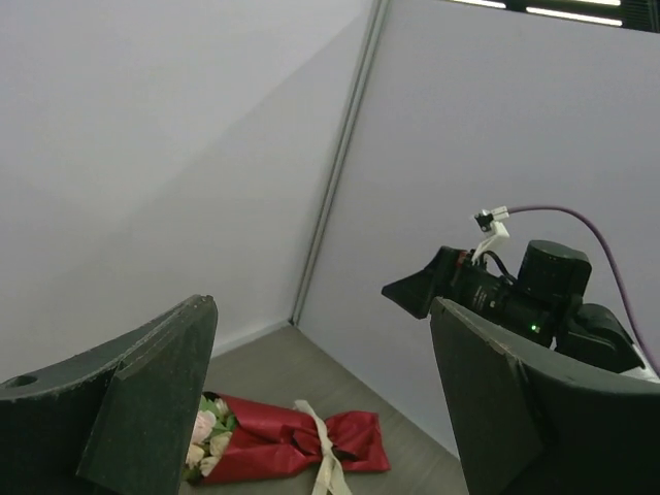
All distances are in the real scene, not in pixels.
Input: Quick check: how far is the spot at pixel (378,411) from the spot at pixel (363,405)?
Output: I get 0.041 m.
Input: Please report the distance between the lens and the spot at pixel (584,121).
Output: 0.734 m or so.
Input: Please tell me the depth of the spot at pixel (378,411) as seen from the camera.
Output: Its depth is about 1.018 m.
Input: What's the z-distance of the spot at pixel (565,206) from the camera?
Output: That's 0.775 m.
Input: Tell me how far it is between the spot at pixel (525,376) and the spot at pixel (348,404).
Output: I get 1.002 m.
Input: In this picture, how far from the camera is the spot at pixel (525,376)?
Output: Roughly 0.077 m from the viewpoint.
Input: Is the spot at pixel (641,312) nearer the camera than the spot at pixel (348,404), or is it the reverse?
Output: The spot at pixel (641,312) is closer.
